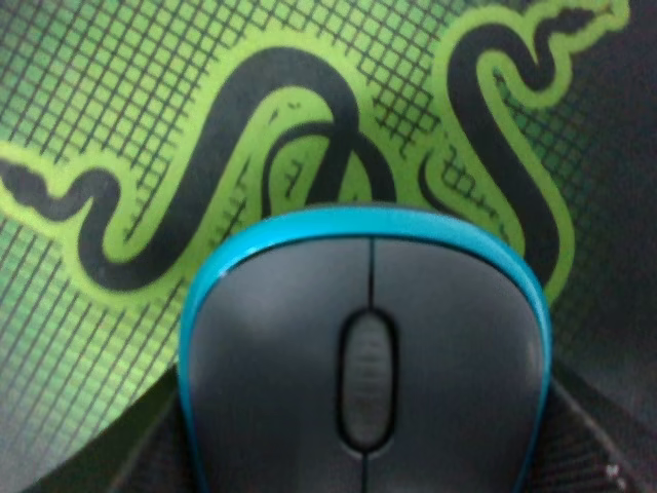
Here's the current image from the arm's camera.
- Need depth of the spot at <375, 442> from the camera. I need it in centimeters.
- 9.0 cm
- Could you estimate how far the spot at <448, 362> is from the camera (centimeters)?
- 8.9 cm
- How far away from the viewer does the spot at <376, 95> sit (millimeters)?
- 140 mm
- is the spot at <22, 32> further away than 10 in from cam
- no
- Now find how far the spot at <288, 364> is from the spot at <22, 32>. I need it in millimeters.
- 98 mm
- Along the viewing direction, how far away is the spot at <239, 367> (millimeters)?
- 90 mm
